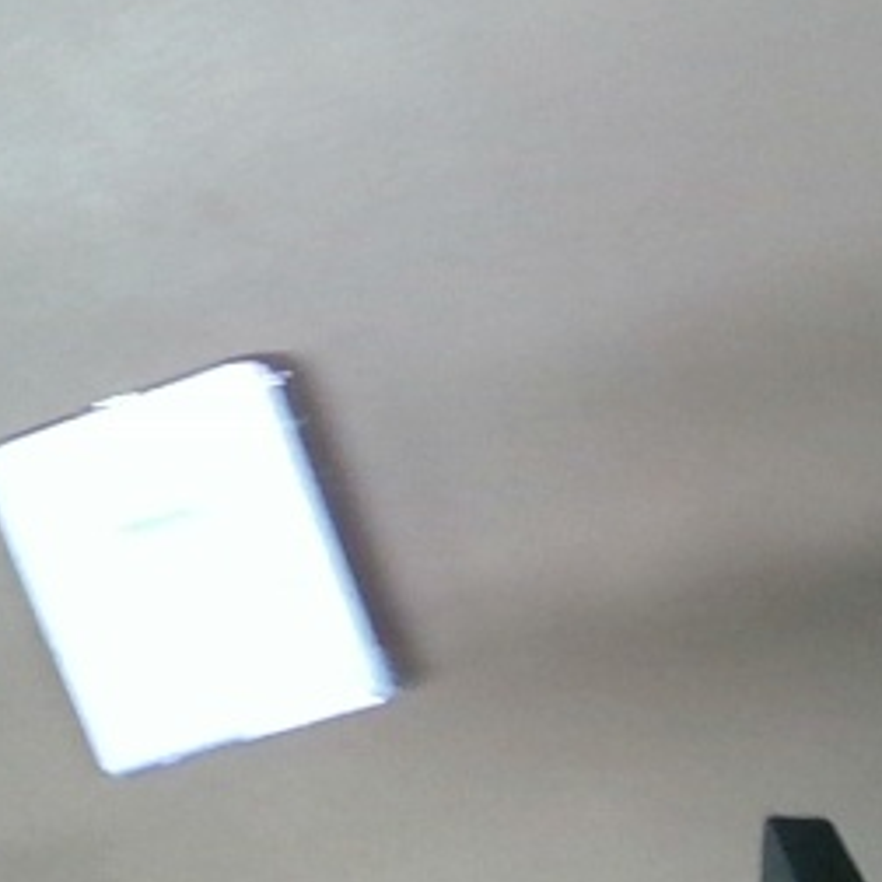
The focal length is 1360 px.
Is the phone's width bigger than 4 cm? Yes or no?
Yes

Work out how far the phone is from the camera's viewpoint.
32.7 cm

